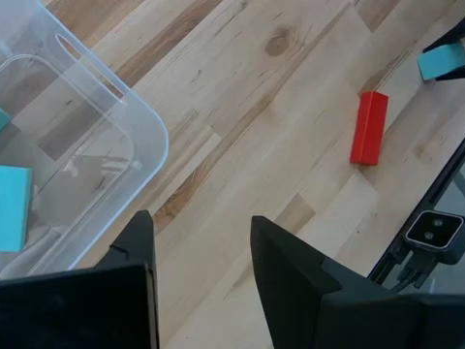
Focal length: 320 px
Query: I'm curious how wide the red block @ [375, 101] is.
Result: Measured across, the red block @ [375, 101] comes to 1 in.
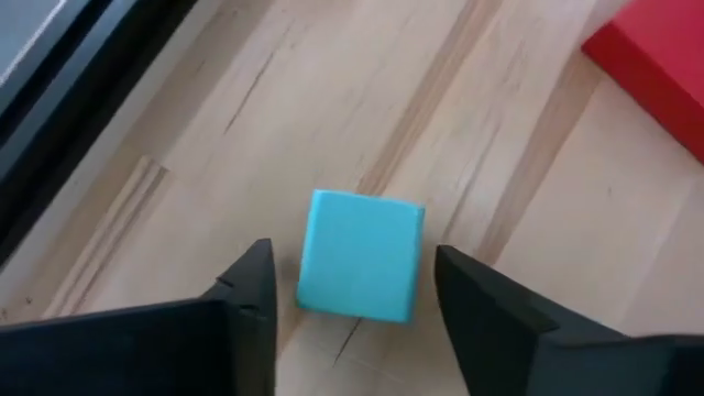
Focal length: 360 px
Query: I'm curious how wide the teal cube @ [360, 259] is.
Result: Measured across, the teal cube @ [360, 259] comes to 1 in.
